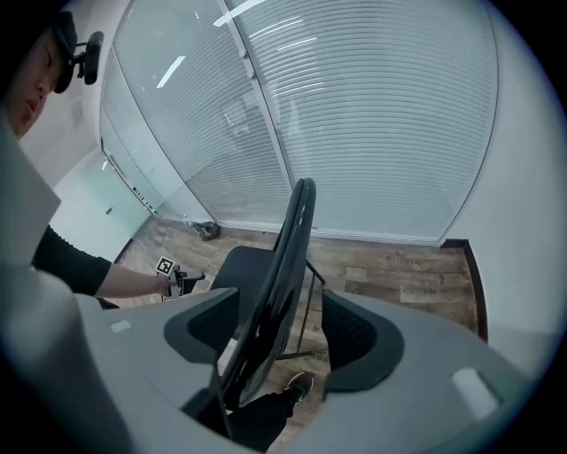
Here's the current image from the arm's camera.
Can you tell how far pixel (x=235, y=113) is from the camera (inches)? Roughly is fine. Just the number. 22
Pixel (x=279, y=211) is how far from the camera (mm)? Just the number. 1057
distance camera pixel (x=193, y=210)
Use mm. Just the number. 1557
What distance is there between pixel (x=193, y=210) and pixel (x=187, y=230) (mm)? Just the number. 470
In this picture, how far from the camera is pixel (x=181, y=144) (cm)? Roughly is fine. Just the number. 82
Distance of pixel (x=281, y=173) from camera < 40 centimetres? no
